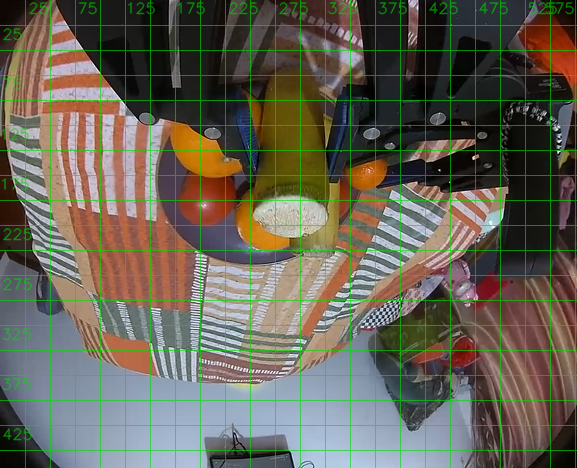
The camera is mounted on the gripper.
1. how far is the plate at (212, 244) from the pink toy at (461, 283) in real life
roughly 35.7 in
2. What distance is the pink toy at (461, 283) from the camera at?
Depth: 27.2 in.
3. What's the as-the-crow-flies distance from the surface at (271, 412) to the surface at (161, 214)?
I'd say 46.4 in.
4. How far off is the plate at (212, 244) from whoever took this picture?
The depth is 8.7 in.
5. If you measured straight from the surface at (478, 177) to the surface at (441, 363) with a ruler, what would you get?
Best guess: 59.7 in.
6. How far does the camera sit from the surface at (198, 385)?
Approximately 33.6 in.
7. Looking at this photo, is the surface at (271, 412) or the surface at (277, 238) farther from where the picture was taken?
The surface at (271, 412), I'd say.
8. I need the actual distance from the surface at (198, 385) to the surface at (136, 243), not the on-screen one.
~41.7 in
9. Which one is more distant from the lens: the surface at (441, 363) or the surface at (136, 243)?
The surface at (441, 363) sits farther back.
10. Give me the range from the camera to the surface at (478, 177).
Somewhere near 5.0 in.
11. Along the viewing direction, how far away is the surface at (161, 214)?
About 7.7 in.
